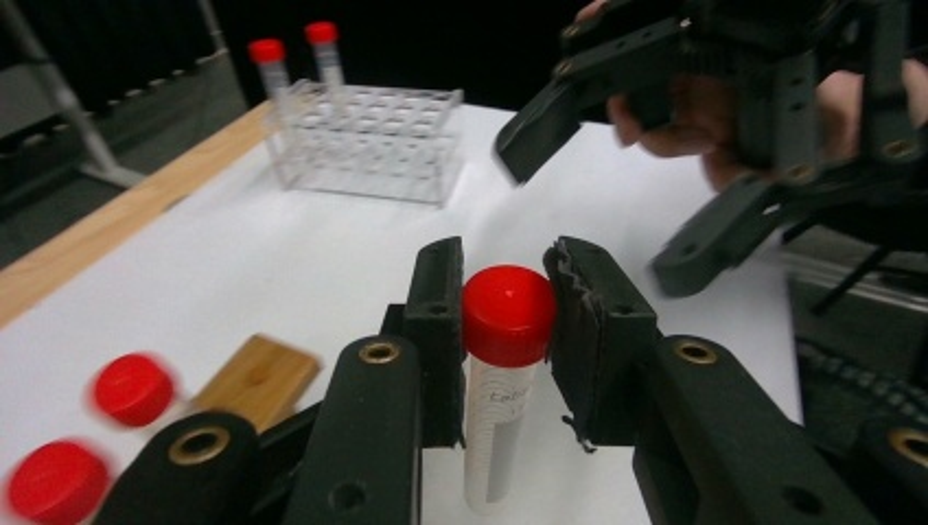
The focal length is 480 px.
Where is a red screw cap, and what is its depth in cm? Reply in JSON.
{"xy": [506, 292], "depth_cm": 8.7}
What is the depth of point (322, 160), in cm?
41.8
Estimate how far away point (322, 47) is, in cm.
39.5
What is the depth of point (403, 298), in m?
0.34
